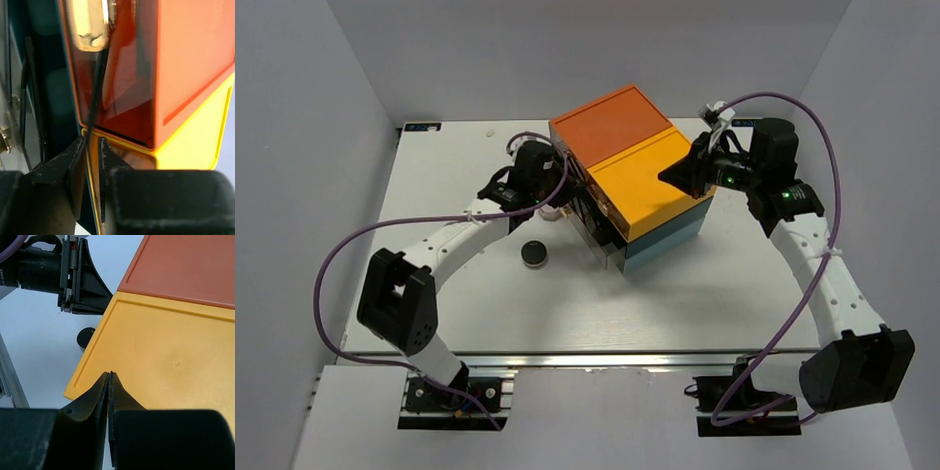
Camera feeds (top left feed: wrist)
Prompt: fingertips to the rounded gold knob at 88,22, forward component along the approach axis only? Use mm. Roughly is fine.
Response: 21 mm.

